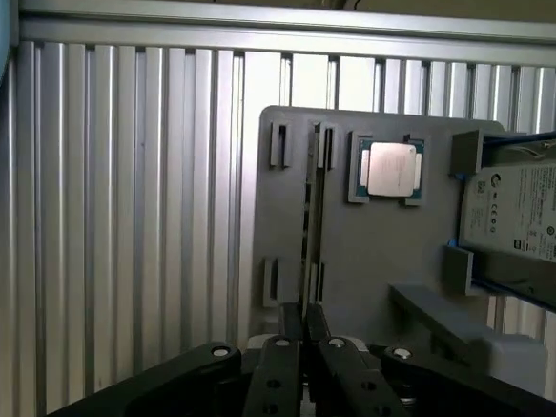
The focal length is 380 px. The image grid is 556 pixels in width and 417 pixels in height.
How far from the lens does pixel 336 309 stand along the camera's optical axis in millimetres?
317

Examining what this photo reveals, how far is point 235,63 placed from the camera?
1.015ft

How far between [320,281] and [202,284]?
0.098 metres

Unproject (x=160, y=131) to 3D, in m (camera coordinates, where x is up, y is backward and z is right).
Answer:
(0.063, -0.305, -0.096)

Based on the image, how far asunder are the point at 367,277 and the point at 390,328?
5.0 cm

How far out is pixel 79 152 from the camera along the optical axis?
300mm

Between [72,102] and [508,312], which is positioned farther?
[508,312]

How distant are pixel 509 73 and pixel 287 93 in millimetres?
194

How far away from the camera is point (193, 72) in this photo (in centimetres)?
30.7

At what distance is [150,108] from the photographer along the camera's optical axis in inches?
11.93

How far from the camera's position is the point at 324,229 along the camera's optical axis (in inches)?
12.21

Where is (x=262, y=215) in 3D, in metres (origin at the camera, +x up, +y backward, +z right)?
(-0.005, -0.309, -0.013)

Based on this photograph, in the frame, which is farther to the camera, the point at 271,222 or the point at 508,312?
the point at 508,312

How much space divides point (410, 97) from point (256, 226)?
170 millimetres

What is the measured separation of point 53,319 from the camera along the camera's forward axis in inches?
12.01

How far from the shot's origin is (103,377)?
0.311 meters

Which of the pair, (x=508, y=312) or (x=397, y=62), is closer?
(x=397, y=62)

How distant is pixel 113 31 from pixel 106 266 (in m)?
0.191

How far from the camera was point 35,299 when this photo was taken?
303mm

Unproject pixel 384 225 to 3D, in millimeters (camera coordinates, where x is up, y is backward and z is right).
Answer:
(-14, -316, 89)

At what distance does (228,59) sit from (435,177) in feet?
0.650
